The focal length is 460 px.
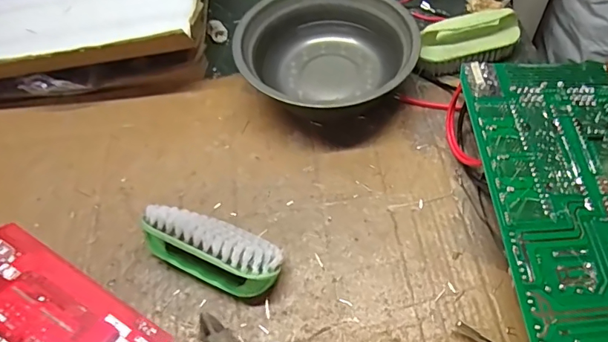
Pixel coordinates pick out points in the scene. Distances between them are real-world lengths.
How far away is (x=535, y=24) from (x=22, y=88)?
0.82 metres

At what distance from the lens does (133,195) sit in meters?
0.46

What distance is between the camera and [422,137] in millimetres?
464

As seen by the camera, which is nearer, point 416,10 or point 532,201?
point 532,201

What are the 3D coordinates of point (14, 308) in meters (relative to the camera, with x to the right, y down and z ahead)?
(-0.205, 0.098, 0.369)

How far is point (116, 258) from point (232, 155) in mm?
138

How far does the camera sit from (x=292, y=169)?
18.17 inches

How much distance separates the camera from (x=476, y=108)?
399mm

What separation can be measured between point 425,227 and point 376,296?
3.04 inches

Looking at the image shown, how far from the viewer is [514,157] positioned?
37.6 centimetres

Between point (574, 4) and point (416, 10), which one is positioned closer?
point (416, 10)

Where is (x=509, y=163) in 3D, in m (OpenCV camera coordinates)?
(0.176, -0.007, 0.372)

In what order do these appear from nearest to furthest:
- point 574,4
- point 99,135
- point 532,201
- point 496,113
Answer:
point 532,201 → point 496,113 → point 99,135 → point 574,4

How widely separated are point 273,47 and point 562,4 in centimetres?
66.5

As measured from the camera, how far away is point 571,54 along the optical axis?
33.89 inches

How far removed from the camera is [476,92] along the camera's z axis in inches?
16.01

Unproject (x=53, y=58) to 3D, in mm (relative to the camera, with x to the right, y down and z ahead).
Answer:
(-235, -109, 471)

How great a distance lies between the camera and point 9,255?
39.6 centimetres

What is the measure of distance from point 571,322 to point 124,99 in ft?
1.58

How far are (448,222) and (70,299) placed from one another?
312mm

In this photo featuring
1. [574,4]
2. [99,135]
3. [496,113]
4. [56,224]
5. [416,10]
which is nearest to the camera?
[496,113]

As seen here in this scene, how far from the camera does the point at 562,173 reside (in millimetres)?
370
